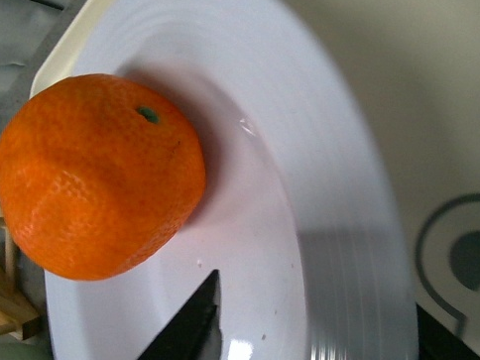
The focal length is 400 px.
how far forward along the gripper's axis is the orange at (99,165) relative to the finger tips Approximately 3.7 centimetres
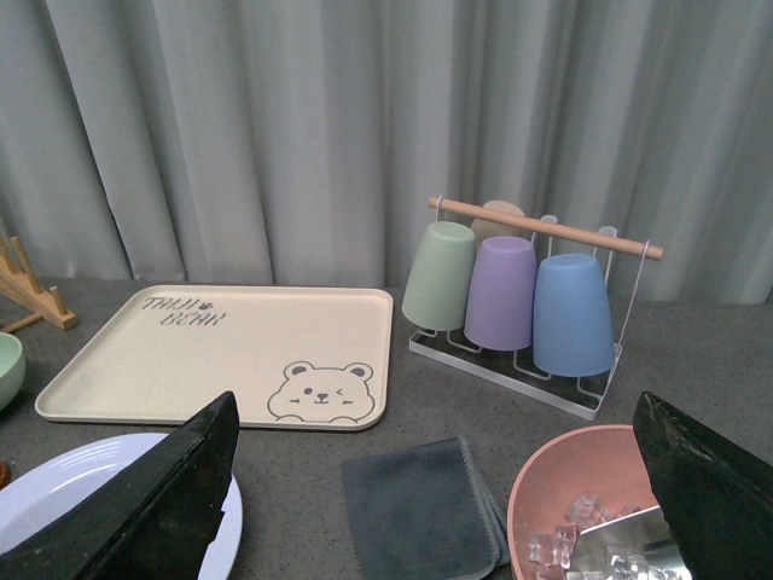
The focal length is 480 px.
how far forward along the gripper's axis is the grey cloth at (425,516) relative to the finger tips Approximately 17.6 centimetres
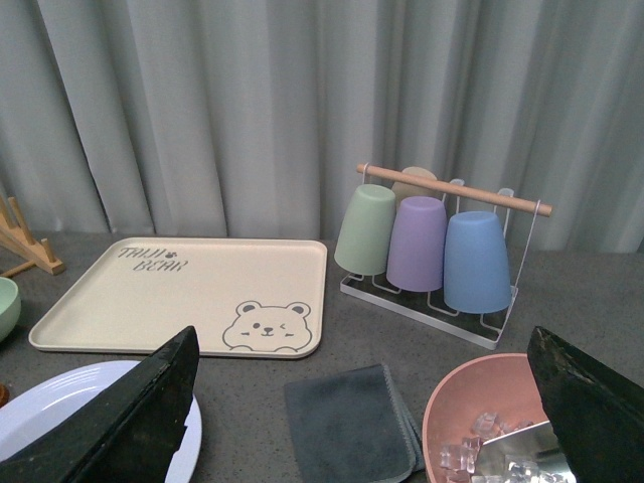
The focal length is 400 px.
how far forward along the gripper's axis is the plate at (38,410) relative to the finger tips Approximately 18.9 centimetres
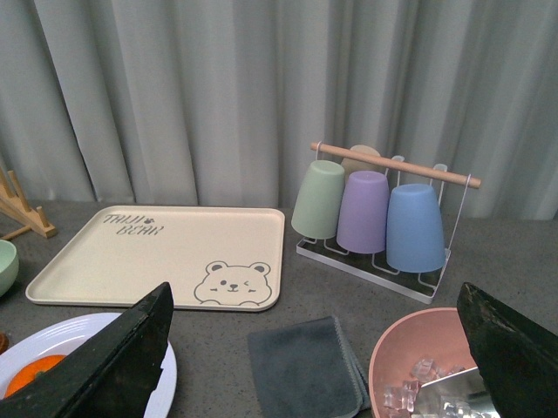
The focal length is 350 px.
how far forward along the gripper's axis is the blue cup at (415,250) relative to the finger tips Approximately 29.4 centimetres
